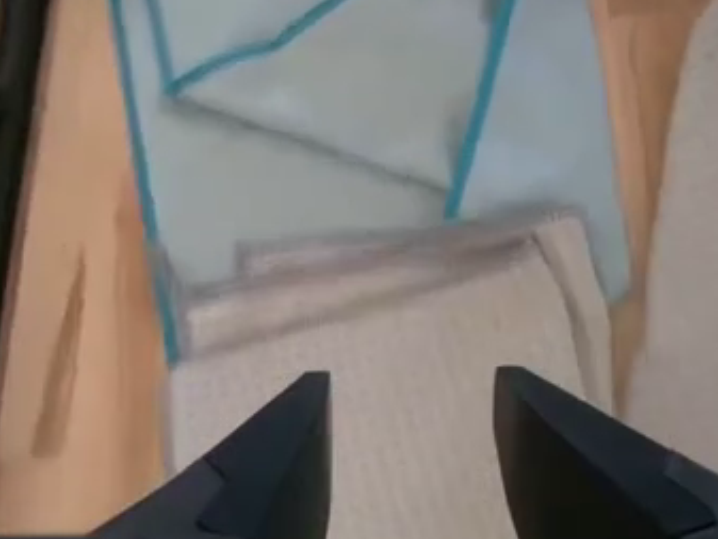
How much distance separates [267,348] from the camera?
0.318 meters

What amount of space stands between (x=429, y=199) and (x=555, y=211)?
5.6cm

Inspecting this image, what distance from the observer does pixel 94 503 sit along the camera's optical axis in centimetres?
31.8

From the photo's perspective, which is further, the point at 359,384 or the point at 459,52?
the point at 459,52

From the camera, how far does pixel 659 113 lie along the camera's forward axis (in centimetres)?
30.4

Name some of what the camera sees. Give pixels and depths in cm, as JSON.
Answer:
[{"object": "small rectangle", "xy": [382, 380], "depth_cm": 30.0}, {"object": "light blue towel", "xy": [339, 82], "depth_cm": 34.4}]

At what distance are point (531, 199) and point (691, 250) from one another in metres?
0.067

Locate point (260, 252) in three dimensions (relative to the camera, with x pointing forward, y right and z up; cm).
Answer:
(33.3, -4.7, 0.8)

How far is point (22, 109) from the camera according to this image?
39.0cm

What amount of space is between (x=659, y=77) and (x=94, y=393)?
0.990ft

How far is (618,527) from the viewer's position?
6.7 cm

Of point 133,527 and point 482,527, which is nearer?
point 133,527

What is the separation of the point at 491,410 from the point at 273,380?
0.320ft

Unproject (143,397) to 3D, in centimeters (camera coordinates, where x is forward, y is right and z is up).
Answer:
(32.7, -10.3, -6.1)

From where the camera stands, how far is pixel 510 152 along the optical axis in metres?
0.312

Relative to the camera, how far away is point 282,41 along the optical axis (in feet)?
1.167

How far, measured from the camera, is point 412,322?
0.996 feet

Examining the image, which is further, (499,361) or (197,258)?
(197,258)
